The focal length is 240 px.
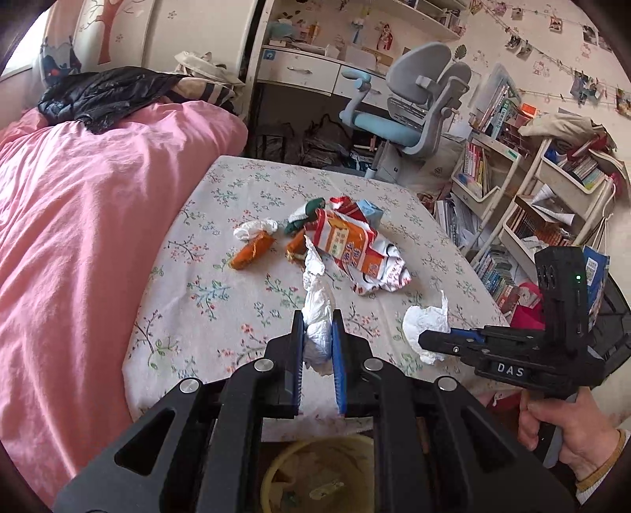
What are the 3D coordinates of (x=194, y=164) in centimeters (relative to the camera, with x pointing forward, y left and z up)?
(39.8, 22.7, 17.4)

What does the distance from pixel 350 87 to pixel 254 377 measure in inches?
55.47

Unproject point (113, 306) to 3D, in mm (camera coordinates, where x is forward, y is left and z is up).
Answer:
(164, 184, -46)

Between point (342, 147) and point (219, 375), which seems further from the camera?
point (342, 147)

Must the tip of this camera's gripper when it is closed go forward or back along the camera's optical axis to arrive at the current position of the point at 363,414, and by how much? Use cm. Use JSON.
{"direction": "back", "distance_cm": 6.6}

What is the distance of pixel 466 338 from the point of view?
16.8 cm

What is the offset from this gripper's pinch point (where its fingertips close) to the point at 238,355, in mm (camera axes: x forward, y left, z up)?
(59, 64, -50)

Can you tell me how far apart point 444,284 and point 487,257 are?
0.70m

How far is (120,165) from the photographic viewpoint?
0.866ft

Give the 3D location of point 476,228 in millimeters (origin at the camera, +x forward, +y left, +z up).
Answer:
(921, -737, 126)

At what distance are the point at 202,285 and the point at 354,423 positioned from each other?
0.684ft

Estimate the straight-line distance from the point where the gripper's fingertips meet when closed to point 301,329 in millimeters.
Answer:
29

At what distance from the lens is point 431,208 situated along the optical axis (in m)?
1.11

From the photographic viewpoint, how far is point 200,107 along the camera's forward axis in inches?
22.17

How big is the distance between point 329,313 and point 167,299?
17.9 cm

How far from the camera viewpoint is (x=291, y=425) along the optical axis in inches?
6.69

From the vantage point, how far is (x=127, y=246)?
20.8cm

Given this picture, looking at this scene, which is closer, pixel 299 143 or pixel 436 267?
pixel 436 267

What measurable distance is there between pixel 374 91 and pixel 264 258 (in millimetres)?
1293

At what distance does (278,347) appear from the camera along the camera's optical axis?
0.09 meters

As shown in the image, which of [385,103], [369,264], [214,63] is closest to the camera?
[369,264]

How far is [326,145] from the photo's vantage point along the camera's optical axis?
1563 millimetres

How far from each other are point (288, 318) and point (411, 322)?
12.6cm

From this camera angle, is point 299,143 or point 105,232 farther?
point 299,143

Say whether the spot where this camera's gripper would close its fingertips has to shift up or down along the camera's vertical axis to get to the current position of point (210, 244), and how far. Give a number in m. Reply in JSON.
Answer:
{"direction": "up", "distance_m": 0.050}

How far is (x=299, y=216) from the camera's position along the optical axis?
0.31m

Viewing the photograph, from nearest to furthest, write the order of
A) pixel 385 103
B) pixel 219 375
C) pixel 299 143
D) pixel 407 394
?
pixel 407 394 < pixel 219 375 < pixel 385 103 < pixel 299 143
